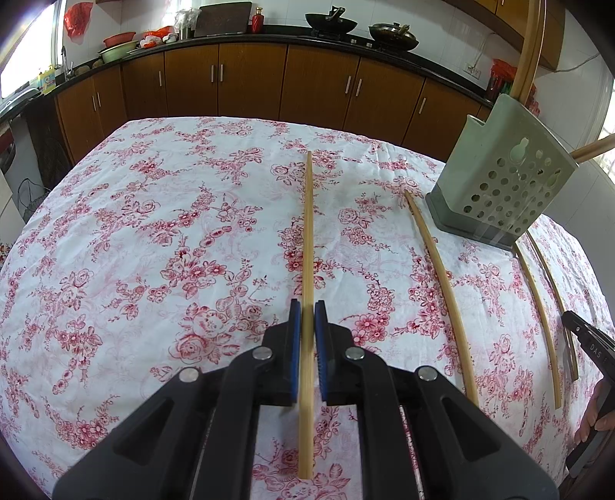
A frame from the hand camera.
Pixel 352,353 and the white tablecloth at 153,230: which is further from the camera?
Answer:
The white tablecloth at 153,230
